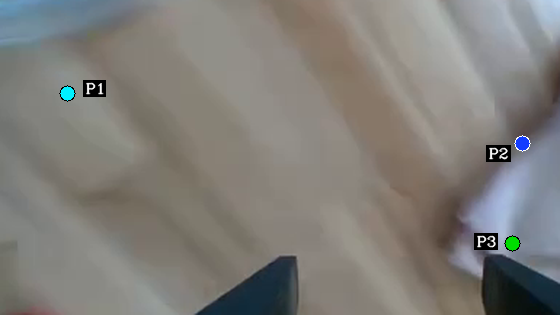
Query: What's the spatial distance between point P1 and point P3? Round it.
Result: Looks like 30 cm.
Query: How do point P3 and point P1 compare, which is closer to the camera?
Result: It's point P1.
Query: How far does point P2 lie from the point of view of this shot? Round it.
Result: Around 33 cm.
